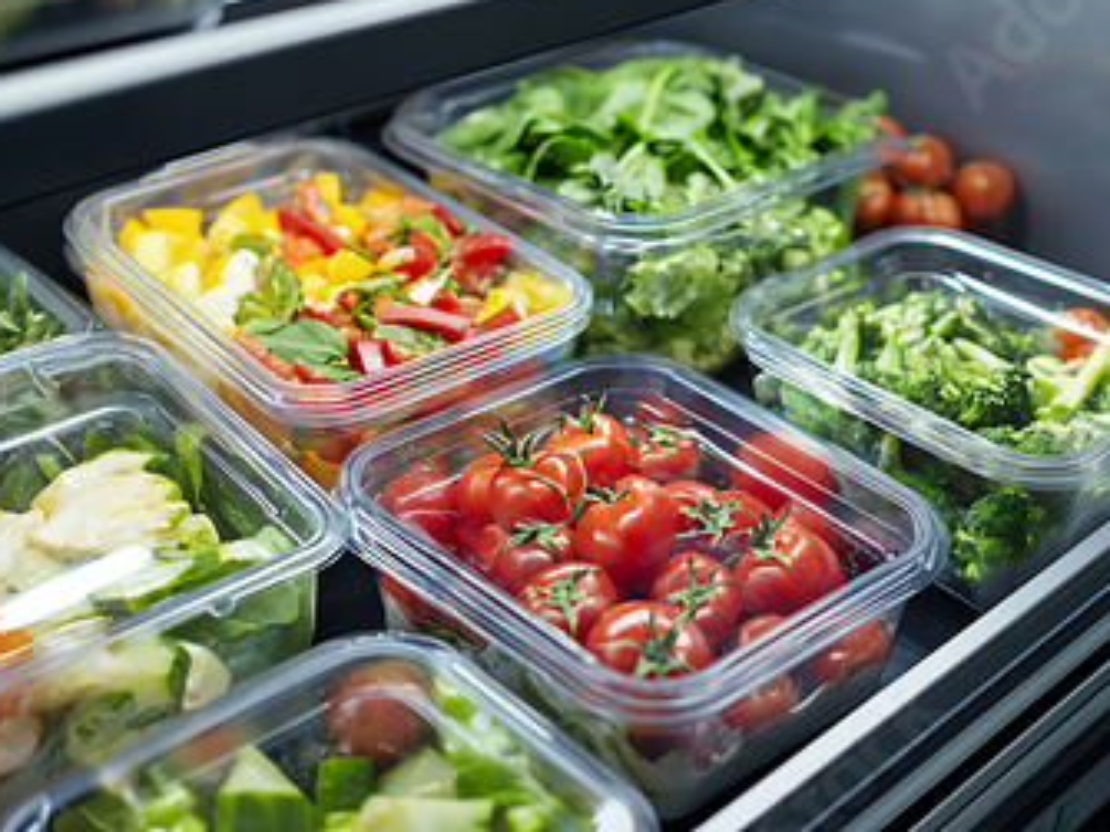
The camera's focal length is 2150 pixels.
**Question:** How far does the rectangular food container located at (x=704, y=701) extend at its longest? Report lengths in centimetres. Spell it out.
**Answer:** sixteen centimetres

**Question:** How far does the cherry tomato located at (x=647, y=641) extend at its longest? Report lengths in centimetres. Spell it out.
**Answer:** three centimetres

**Question:** Tell me how far it is between the rectangular food container located at (x=704, y=701) and the cherry tomato located at (x=647, y=641). Report lengths in centimetres. Spell it out.
**Answer:** two centimetres

